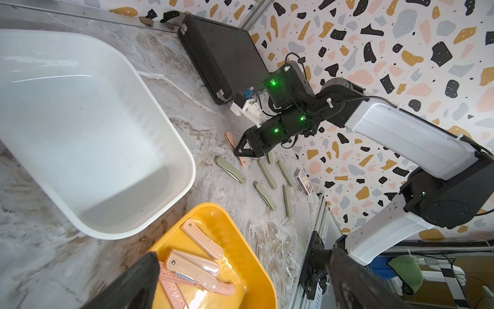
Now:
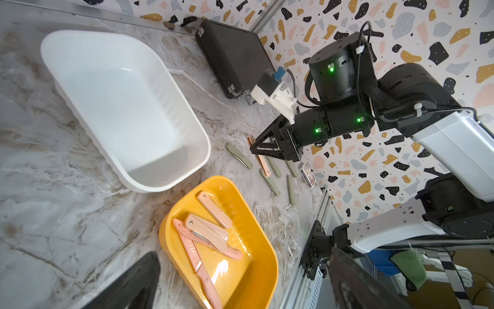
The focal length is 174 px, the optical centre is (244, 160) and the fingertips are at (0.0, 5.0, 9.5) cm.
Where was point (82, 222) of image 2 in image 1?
[22, 286]
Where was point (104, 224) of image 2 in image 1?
[55, 283]
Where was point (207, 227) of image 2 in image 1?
[193, 264]
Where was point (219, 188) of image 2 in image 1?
[208, 214]
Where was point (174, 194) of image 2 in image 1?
[153, 227]
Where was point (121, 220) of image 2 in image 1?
[80, 272]
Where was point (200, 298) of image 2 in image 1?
out of view
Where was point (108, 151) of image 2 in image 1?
[52, 192]
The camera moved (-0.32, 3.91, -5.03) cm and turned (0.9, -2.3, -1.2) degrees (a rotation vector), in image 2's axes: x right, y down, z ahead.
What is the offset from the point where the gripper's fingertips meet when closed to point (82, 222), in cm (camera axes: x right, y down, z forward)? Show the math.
Match in image 1: (22, 286)
Lens distortion: small
Corrected for the turn = (22, 286) rotated by (-0.9, 2.3, 1.2) degrees = (35, 279)
Disparity in y = 279 - 222 = 57 px
Pixels from centre = 279 - 160 = 119 px
Depth = (focal length * move down - pixels from centre * move ahead) / disparity = (174 * 3.91 - 119 * (-5.03)) / 57 = (680.34 - (-598.57)) / 57 = 1278.91 / 57 = 22.4 cm
Right of the camera ≈ -20.9 cm
Down from the camera ≈ 7.5 cm
From the fingertips = (right, down, depth) - fingertips = (-20.9, 7.5, 22.4) - (0.0, 5.0, 9.5) = (-20.9, 2.5, 12.9) cm
Is that point where the fingertips would close? no
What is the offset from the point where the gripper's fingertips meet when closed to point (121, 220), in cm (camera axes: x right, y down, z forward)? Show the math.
Match in image 1: (80, 272)
Lens distortion: small
Corrected for the turn = (80, 272) rotated by (-0.9, 2.3, 1.2) degrees = (89, 268)
Disparity in y = 268 - 220 = 48 px
Pixels from centre = 268 - 160 = 108 px
Depth = (focal length * move down - pixels from centre * move ahead) / disparity = (174 * 3.91 - 108 * (-5.03)) / 48 = (680.34 - (-543.24)) / 48 = 1223.58 / 48 = 25.5 cm
Right of the camera ≈ -18.1 cm
Down from the camera ≈ 8.1 cm
From the fingertips = (right, down, depth) - fingertips = (-18.1, 8.1, 25.5) - (0.0, 5.0, 9.5) = (-18.1, 3.1, 16.0) cm
Is that point where the fingertips would close? no
